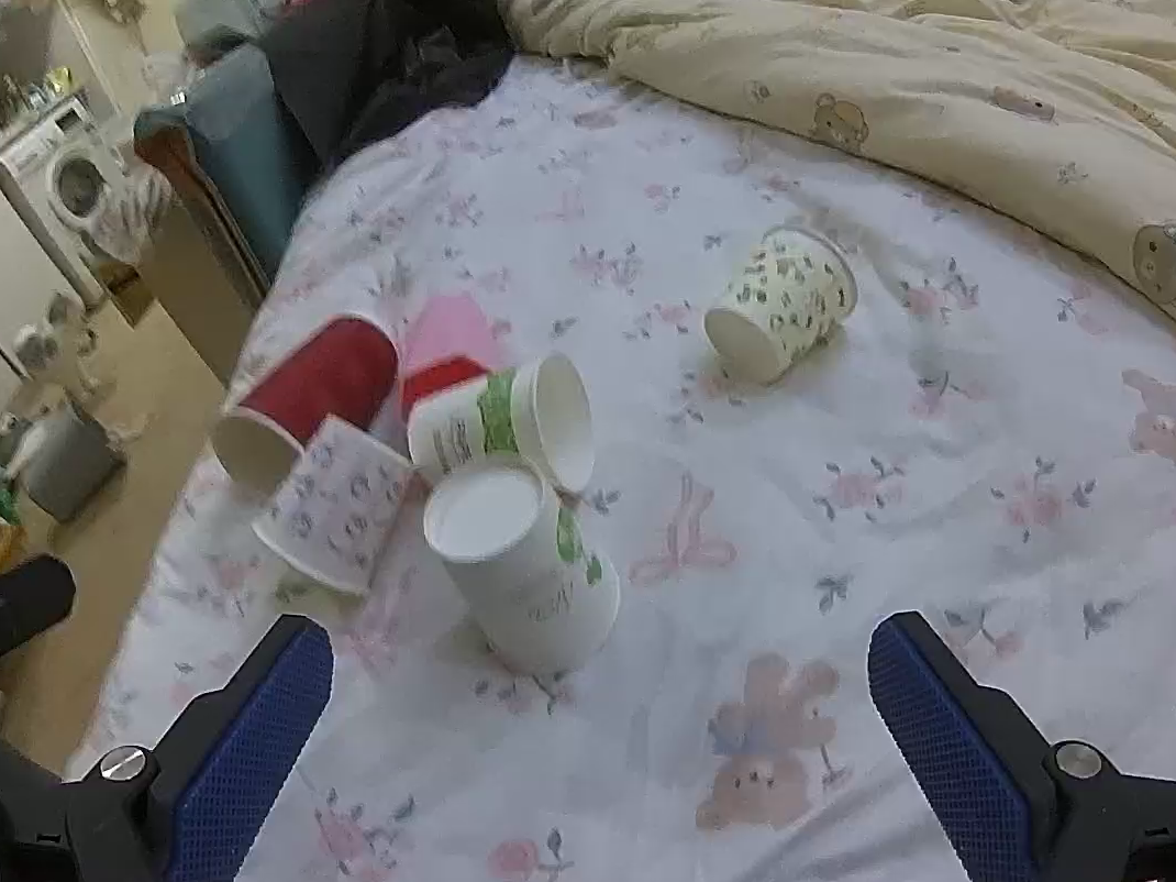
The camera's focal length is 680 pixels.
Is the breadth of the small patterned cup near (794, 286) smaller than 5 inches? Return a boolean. true
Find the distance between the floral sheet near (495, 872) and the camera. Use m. 0.229
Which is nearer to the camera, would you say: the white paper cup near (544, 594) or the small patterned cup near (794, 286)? white paper cup
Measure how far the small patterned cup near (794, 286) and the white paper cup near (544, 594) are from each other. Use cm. 21.3
